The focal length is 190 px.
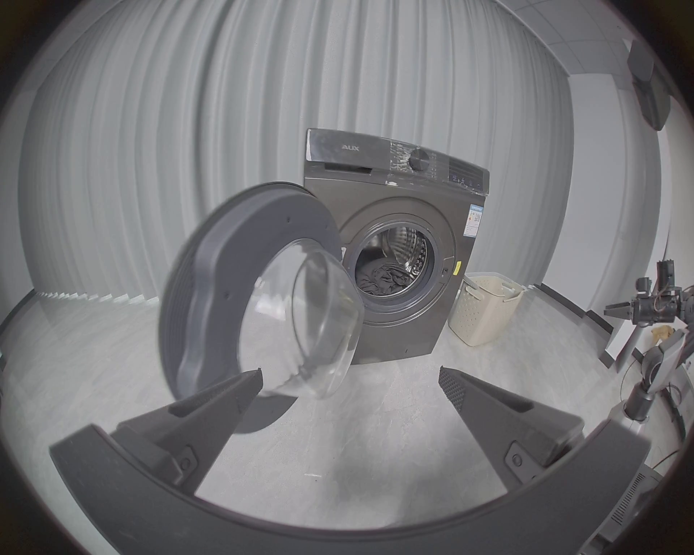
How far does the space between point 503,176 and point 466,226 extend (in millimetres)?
1058

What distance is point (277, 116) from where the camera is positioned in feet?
2.357

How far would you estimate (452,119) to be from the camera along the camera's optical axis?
0.815 metres

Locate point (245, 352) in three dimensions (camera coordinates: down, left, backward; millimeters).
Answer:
(92, 121, -202)

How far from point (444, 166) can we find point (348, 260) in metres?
0.398

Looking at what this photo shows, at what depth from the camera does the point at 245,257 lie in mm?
185

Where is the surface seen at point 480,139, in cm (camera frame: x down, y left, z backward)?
(-89.5, -88.5, -87.9)

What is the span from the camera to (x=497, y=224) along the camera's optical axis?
3.941ft

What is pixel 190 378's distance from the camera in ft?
0.464

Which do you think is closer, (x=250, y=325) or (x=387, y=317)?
(x=250, y=325)

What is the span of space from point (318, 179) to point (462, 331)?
1.052 m

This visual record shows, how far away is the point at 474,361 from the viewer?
0.800 meters

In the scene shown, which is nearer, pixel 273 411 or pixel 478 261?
pixel 273 411

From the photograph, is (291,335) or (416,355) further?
(416,355)

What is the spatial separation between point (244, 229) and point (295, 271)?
0.097 metres

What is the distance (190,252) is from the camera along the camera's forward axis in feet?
0.476

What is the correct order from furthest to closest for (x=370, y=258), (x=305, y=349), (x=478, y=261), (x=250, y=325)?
(x=478, y=261), (x=370, y=258), (x=305, y=349), (x=250, y=325)

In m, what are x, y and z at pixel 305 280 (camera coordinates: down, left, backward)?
(0.006, 0.058, -0.271)

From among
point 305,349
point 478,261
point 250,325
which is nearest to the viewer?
point 250,325

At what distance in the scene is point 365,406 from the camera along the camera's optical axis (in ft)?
2.006

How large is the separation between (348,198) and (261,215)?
32.0 centimetres

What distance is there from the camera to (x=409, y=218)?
20.52 inches

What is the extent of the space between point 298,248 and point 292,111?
88.3 centimetres
